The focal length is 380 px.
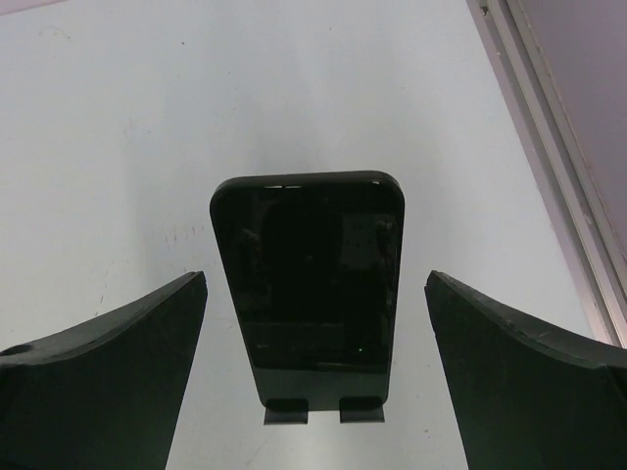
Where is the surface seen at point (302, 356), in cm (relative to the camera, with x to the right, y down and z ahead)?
(-0.8, 5.9, 19.0)

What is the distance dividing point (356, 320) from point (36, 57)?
35.1 centimetres

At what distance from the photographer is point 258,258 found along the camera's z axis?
15.2 cm

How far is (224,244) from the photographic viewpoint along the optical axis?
0.488 feet

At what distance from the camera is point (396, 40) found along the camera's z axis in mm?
318

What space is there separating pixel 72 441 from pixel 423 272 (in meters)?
0.243

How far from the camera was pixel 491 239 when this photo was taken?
284 millimetres

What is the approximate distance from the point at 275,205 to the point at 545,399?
9.8 centimetres

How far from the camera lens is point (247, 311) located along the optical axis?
0.562 ft

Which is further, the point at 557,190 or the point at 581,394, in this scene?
the point at 557,190

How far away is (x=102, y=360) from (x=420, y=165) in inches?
10.33

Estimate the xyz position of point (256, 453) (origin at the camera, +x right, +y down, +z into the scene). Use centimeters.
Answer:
(-4.2, 14.8, 25.9)

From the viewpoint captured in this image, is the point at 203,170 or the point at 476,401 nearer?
the point at 476,401

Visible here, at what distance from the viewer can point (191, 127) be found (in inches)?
12.06

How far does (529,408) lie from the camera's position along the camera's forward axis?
3.06 inches

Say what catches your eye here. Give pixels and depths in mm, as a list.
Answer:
- phone stand (362,410): 212 mm

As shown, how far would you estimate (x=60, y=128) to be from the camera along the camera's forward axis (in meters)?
0.308

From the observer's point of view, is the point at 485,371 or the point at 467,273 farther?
the point at 467,273
